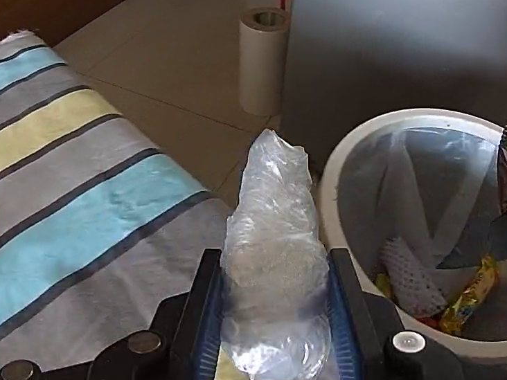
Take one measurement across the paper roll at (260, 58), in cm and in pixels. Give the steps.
Actual size ≈ 27.4 cm
Opposite edges: (254, 116), (266, 7)
Size in pixels = √((266 - 254)² + (116 - 7)²) = 110 px
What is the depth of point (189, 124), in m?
1.046
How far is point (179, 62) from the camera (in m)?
1.239
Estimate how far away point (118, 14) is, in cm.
145.1
